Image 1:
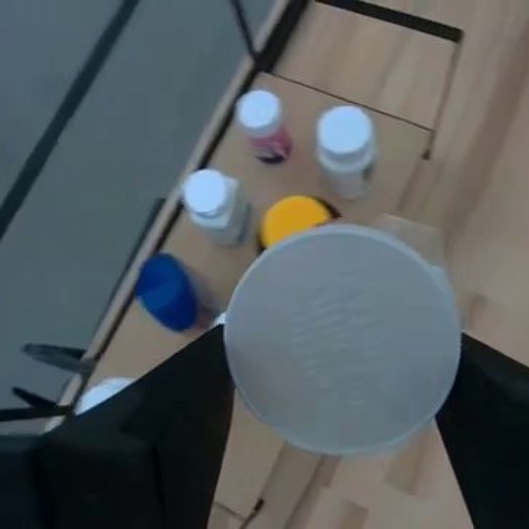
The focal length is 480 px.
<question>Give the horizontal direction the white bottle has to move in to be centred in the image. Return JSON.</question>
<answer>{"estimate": "left"}</answer>
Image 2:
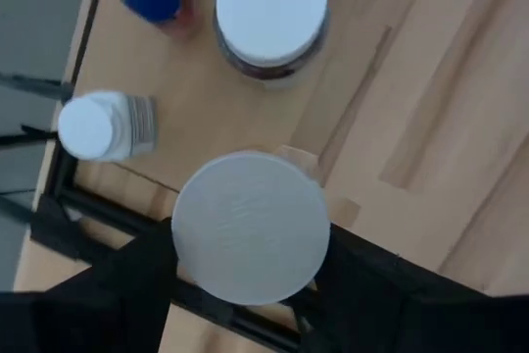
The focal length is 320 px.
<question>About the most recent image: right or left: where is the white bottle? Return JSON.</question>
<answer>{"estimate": "left"}</answer>
